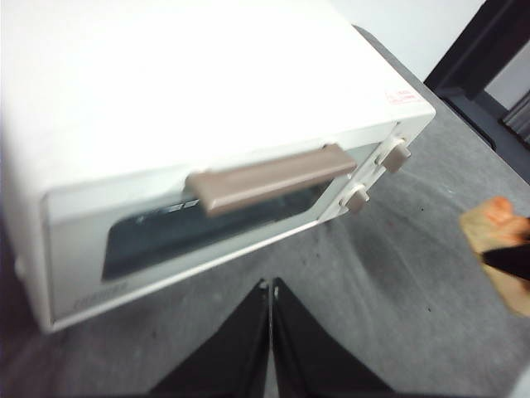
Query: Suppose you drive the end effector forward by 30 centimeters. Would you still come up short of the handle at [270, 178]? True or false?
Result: false
